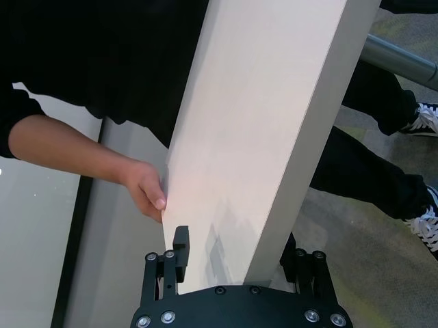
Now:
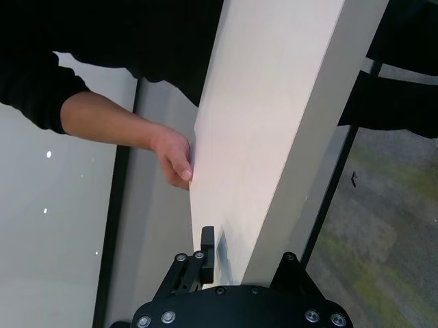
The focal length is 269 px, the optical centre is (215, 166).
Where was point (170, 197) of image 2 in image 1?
[133, 208]
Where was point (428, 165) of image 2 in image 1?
hidden
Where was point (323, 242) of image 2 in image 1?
hidden
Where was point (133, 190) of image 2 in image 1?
[98, 201]
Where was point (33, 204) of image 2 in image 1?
out of view
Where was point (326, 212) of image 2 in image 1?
hidden
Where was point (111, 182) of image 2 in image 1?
[76, 194]
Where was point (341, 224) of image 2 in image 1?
hidden
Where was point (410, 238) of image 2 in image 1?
[337, 238]
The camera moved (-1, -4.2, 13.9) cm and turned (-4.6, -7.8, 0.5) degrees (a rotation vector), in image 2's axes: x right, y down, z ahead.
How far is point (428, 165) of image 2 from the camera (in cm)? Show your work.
In image 1: hidden, so can't triangulate
Estimated depth ≈ 88.0 cm
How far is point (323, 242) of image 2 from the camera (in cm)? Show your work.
In image 1: hidden, so can't triangulate
Estimated depth ≈ 134.8 cm
